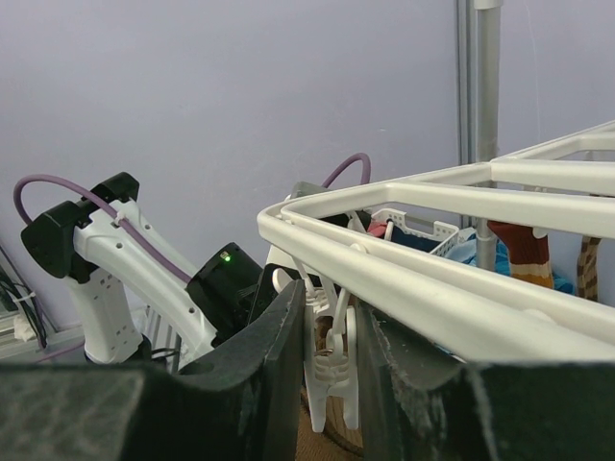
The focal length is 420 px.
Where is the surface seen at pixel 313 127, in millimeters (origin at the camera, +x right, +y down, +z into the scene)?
(15, -216, 875)

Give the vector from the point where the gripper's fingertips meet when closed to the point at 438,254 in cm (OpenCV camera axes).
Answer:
(25.4, 2.7, 66.4)

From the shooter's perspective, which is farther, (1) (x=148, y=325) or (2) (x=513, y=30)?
(1) (x=148, y=325)

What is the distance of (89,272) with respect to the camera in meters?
0.49

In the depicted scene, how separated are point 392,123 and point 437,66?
0.15 m

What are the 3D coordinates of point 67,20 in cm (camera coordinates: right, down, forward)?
(-40.5, -35.6, 72.8)

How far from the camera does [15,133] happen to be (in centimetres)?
79.1

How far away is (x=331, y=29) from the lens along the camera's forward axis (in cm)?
79.8

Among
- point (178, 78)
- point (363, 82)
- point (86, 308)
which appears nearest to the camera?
point (86, 308)

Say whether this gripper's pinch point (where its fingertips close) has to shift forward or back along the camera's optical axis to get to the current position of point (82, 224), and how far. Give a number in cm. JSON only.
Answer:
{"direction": "forward", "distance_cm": 27.1}

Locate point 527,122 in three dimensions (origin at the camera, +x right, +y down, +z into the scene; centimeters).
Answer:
(40.0, -19.7, 73.1)

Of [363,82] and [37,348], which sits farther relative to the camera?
[37,348]

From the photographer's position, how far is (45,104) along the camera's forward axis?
2.550 feet

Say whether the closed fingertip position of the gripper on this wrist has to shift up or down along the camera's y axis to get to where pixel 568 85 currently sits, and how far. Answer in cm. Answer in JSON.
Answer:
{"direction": "up", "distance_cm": 24.4}

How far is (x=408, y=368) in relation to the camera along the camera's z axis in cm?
7.1

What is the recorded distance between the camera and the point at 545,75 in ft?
2.17

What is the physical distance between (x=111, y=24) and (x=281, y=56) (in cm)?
29.6

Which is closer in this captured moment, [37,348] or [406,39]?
[406,39]

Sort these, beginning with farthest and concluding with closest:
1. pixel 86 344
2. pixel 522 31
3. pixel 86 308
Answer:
pixel 522 31 → pixel 86 344 → pixel 86 308

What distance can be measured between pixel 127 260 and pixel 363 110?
0.62 metres

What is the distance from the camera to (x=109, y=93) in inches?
30.94

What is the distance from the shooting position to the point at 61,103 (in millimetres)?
781

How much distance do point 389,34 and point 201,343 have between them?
703mm

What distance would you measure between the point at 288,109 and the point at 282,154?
0.310 feet

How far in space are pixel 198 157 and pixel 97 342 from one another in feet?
1.41

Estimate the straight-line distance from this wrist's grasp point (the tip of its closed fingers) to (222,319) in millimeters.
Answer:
246

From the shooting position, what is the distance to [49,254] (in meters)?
0.44
